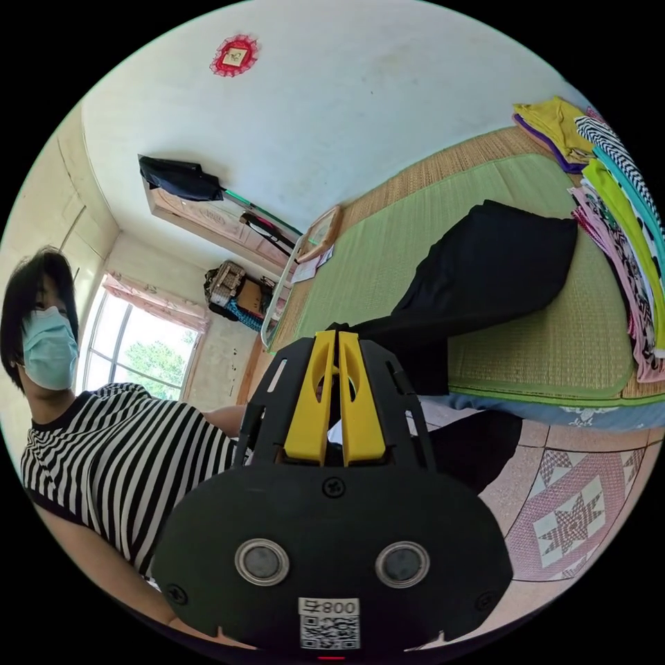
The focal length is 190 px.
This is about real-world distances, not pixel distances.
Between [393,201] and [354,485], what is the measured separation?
1.287 m

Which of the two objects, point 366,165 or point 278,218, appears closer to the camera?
point 366,165

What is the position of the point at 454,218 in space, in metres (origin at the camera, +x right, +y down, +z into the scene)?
(0.471, -0.480, 0.599)

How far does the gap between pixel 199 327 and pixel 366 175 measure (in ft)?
12.709

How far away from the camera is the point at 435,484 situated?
0.045 m

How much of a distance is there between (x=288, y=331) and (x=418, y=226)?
1074 millimetres

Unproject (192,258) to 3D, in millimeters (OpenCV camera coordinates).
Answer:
(-2846, -1613, 3064)

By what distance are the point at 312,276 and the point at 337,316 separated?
0.585 meters

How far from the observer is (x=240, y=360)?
154.80 inches

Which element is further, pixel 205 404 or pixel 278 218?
pixel 205 404

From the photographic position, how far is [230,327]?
3.753 m

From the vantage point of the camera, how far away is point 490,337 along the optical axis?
40.7cm

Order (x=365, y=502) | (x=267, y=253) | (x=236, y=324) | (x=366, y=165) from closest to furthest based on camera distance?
(x=365, y=502)
(x=366, y=165)
(x=267, y=253)
(x=236, y=324)

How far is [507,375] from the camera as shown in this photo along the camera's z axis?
13.68 inches

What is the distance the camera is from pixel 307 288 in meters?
1.426

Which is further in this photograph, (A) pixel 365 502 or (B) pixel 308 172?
(B) pixel 308 172

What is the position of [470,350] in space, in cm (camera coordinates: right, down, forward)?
(35.5, 2.8, 44.4)

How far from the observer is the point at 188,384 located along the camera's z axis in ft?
10.804

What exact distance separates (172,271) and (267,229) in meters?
2.906

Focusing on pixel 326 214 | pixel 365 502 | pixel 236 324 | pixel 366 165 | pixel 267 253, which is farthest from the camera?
pixel 236 324

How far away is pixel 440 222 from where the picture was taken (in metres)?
0.652

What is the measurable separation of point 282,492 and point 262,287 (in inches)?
146.96

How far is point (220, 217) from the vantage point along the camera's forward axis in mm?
1867
